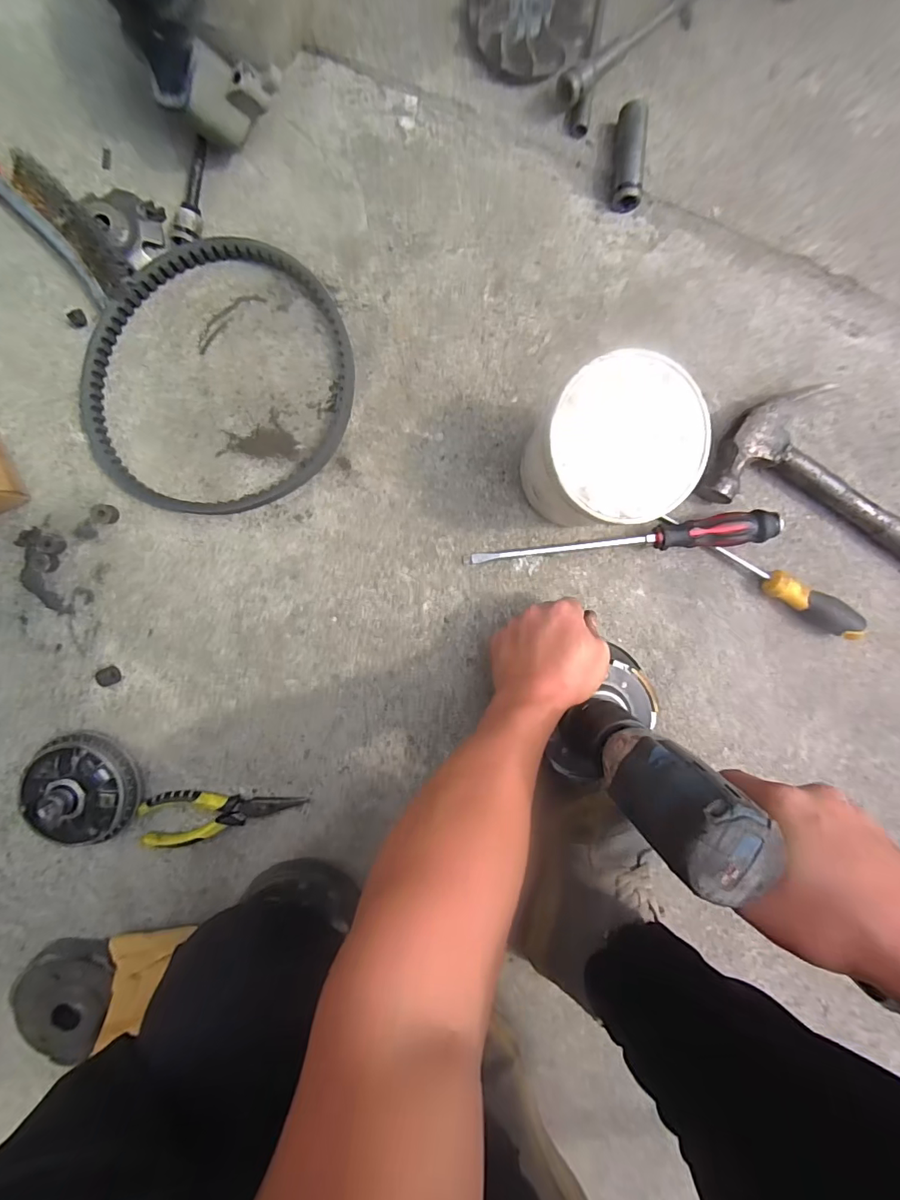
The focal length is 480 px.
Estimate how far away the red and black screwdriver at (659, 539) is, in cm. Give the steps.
Edges: (470, 555), (780, 533)
Actual size across the view ≈ 30.4 cm
Apparent size = √((780 - 470)² + (555 - 533)²) = 311 px
Distance from the camera = focal length · actual size / apparent size = 480 · 30.4 / 311 = 46.9 cm
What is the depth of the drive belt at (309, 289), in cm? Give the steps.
Edges: (218, 235), (216, 516)
Actual size across the view ≈ 26.1 cm
Apparent size = √((218 - 216)² + (516 - 235)²) = 281 px
Distance from the camera = focal length · actual size / apparent size = 480 · 26.1 / 281 = 44.6 cm
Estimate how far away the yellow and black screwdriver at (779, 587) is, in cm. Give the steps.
Edges: (711, 550), (866, 626)
Actual size across the view ≈ 17.3 cm
Apparent size = √((866 - 711)² + (626 - 550)²) = 173 px
Distance from the camera = focal length · actual size / apparent size = 480 · 17.3 / 173 = 48.0 cm
